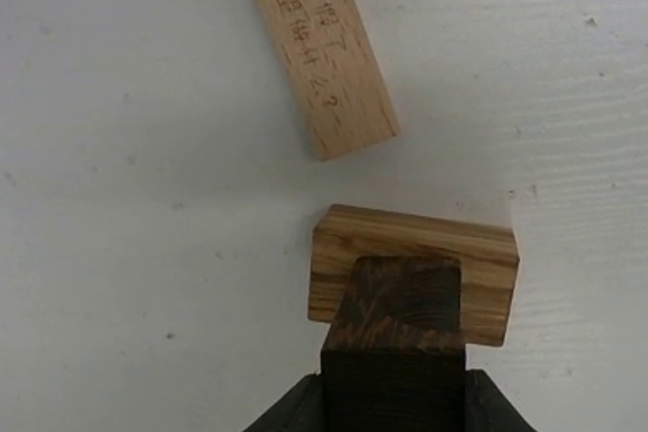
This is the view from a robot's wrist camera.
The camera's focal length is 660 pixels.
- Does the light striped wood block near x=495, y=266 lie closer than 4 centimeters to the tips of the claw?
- No
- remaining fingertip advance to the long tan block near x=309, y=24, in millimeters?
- 93 millimeters
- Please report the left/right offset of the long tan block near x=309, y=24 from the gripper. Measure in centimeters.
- 2.5 centimeters to the left
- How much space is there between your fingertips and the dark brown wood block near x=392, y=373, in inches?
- 0.5 inches
